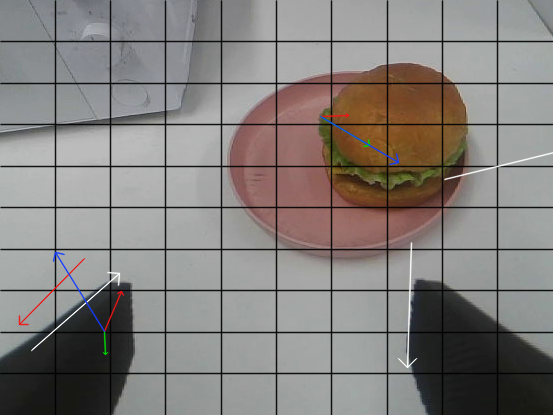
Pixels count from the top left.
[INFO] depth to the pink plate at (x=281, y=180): 0.455 m
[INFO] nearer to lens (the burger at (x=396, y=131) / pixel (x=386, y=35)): the burger at (x=396, y=131)
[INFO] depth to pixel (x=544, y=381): 0.077 m
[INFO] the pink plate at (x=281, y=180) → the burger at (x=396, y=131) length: 0.133 m
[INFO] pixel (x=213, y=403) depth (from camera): 0.344 m
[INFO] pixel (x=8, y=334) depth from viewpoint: 0.399 m
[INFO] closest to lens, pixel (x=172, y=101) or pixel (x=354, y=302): pixel (x=354, y=302)
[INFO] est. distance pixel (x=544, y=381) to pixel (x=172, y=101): 0.473 m
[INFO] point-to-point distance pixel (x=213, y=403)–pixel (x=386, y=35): 0.433 m
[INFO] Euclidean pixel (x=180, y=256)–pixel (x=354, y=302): 0.149 m
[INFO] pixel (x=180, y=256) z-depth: 0.421 m
